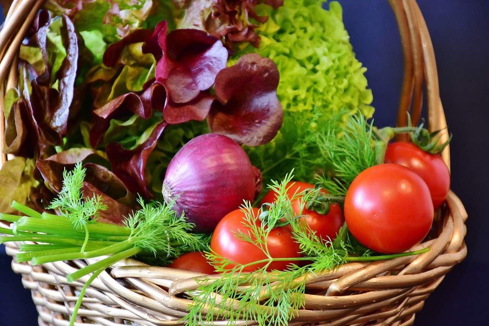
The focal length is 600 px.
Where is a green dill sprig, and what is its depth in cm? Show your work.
Location: (261, 283)
Edge pixels: (198, 324), (314, 192)
Span in the image = sqrt((314 - 198)**2 + (324 - 192)**2) = 176 px
Physical span ~ 11.5 cm
Distance = focal length * physical span / span in the image = 600 * 11.5 / 176 = 39.2 cm
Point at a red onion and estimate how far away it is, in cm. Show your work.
Location: (209, 179)
Edge pixels: (174, 208), (245, 152)
Span in the image = sqrt((245 - 174)**2 + (208 - 152)**2) = 90 px
Physical span ~ 7.3 cm
Distance = focal length * physical span / span in the image = 600 * 7.3 / 90 = 48.7 cm
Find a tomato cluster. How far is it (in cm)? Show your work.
Location: (366, 214)
Edge pixels: (170, 265), (448, 181)
Span in the image = sqrt((448 - 170)**2 + (265 - 181)**2) = 290 px
Physical span ~ 20.8 cm
Distance = focal length * physical span / span in the image = 600 * 20.8 / 290 = 43.0 cm
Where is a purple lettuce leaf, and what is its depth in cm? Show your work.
Location: (91, 182)
Edge pixels: (38, 160), (135, 206)
Span in the image = sqrt((135 - 38)**2 + (206 - 160)**2) = 107 px
Physical span ~ 9.5 cm
Distance = focal length * physical span / span in the image = 600 * 9.5 / 107 = 53.3 cm
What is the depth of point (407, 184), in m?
0.43
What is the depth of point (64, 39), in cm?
53.4
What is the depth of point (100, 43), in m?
0.56
